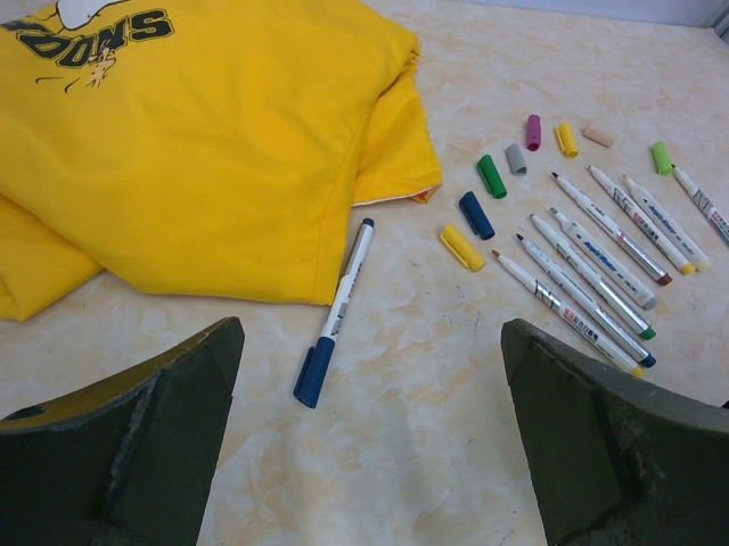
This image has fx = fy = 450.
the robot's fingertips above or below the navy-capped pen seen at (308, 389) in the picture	above
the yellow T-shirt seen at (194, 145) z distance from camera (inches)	10
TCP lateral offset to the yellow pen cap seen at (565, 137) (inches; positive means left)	-7
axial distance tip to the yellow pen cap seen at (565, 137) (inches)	12
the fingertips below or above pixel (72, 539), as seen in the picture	above
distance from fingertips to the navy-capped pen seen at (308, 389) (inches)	5
